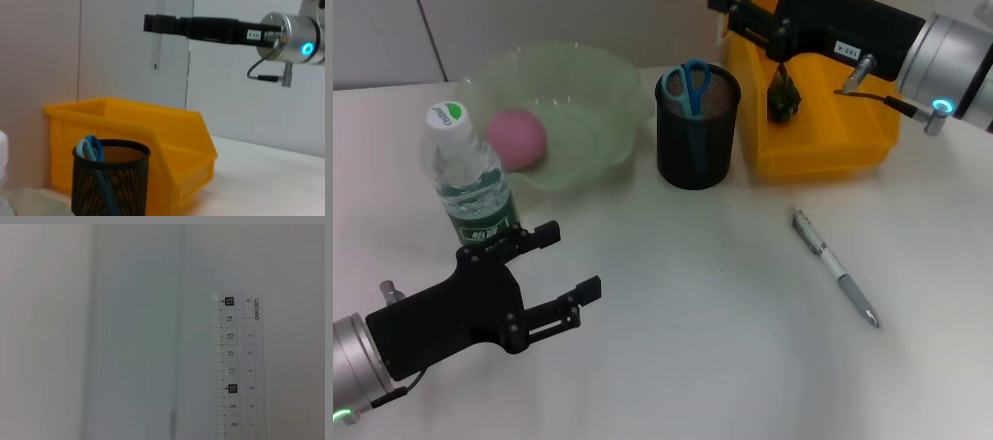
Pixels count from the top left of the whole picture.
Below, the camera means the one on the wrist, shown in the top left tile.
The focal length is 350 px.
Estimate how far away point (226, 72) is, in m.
0.870
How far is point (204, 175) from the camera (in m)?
0.501
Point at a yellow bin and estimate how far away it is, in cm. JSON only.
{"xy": [155, 140], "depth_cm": 41.7}
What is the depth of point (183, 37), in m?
0.868
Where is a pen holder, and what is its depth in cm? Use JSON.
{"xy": [111, 179], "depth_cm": 34.5}
